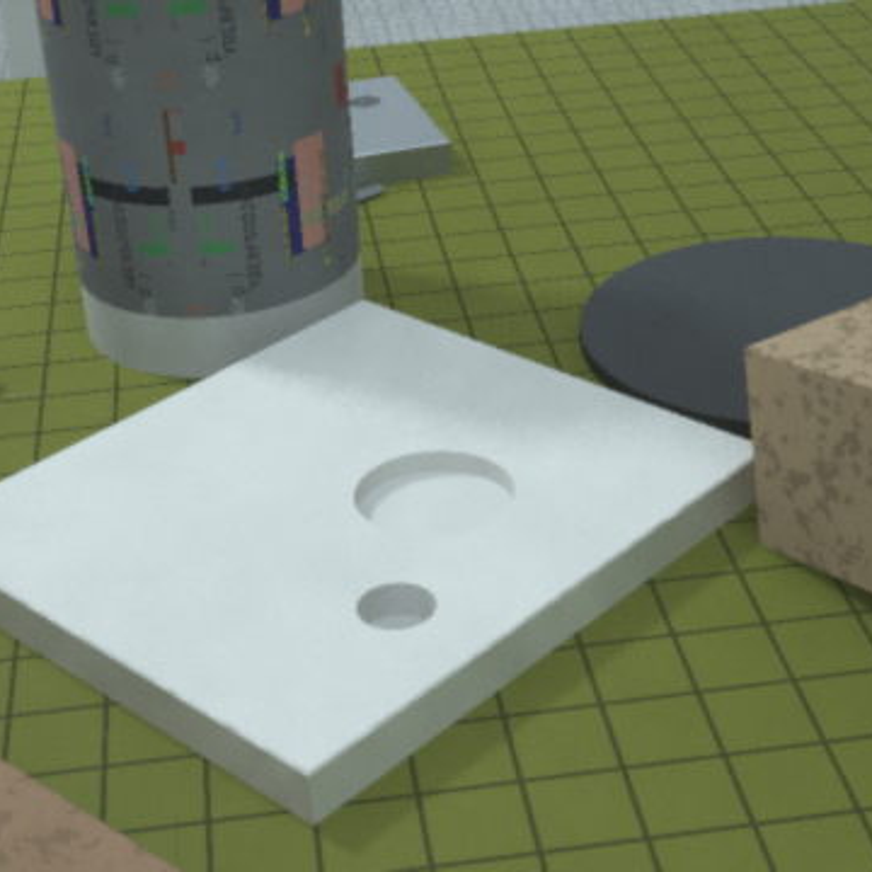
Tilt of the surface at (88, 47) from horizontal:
90°
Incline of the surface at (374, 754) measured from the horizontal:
90°
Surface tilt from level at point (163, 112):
90°
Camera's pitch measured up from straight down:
60°
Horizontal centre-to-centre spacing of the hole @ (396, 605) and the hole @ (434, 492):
3.7 cm
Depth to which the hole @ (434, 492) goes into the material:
0.5 cm
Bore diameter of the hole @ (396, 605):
1.4 cm
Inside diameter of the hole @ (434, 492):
3.1 cm
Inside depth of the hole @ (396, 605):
0.7 cm
